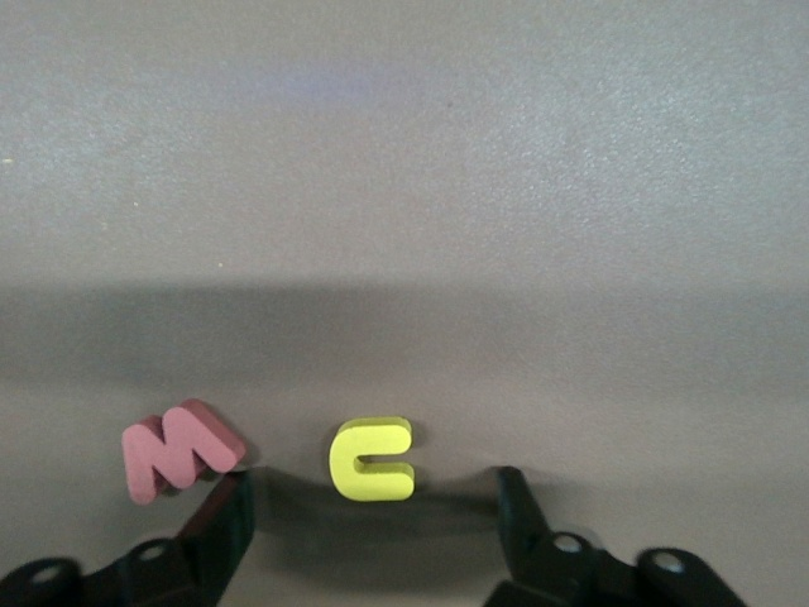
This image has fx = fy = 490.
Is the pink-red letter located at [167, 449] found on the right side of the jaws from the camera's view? No.
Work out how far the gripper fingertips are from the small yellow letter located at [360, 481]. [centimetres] Around 2.4 centimetres to the small yellow letter located at [360, 481].
